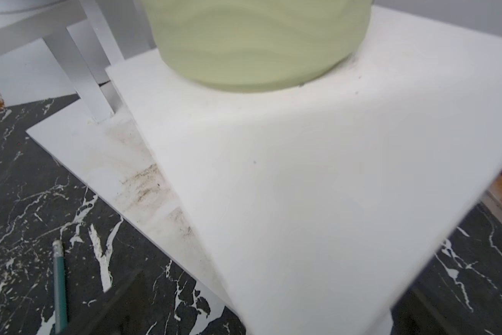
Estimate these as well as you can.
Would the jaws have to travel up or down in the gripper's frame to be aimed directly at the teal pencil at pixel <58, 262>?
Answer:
down
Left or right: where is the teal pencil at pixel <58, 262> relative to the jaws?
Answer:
left
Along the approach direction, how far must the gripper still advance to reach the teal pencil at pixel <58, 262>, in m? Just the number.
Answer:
0.094
